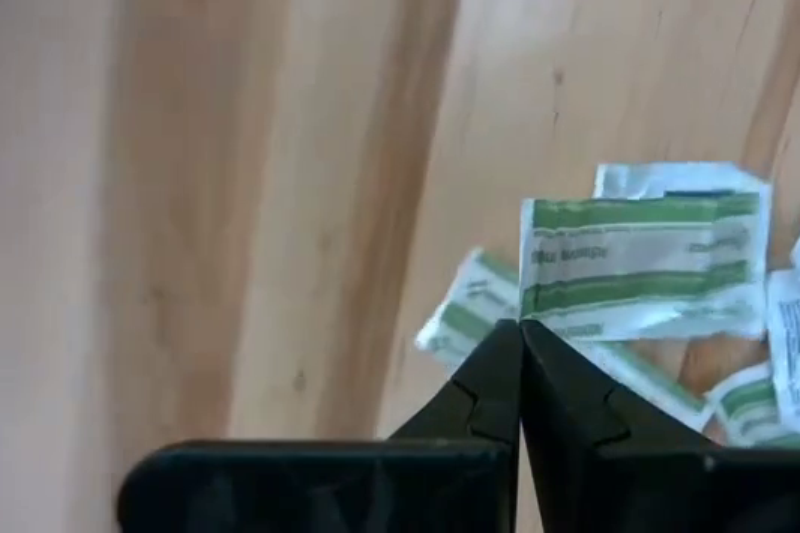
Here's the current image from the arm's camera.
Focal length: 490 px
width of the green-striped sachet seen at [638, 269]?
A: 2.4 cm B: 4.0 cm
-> B
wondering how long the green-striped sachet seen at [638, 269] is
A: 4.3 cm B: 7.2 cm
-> B
